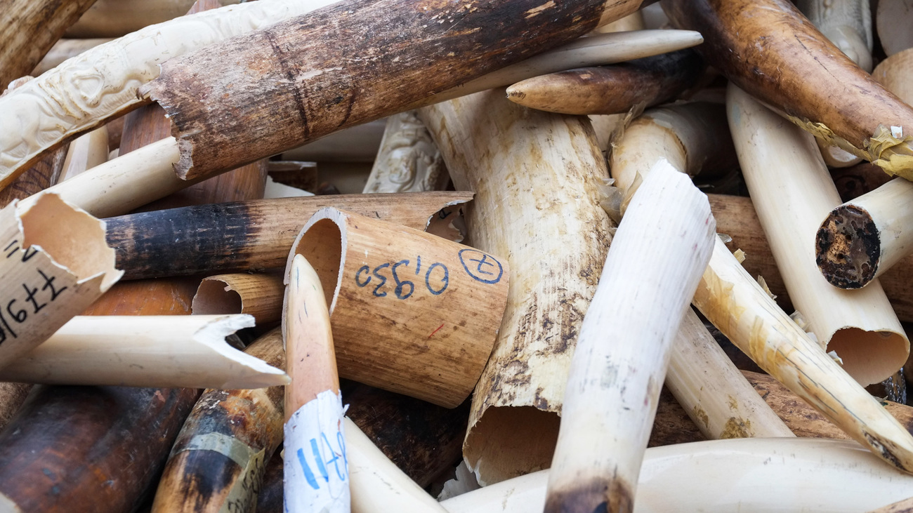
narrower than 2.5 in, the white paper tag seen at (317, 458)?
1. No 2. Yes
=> 2
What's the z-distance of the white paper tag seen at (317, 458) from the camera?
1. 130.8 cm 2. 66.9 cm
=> 2
